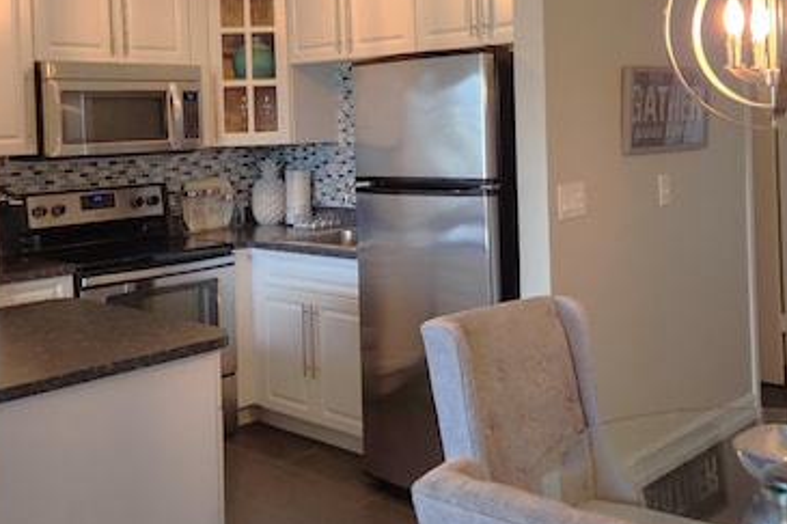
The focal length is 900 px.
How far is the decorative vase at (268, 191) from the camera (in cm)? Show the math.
Endpoints: (271, 156), (270, 226)
True size ~ 35.9 cm
Size in pixels = sqrt((271 - 270)**2 + (226 - 156)**2) = 70 px
Depth = focal length * true size / size in pixels = 900 * 35.9 / 70 = 461.6 cm
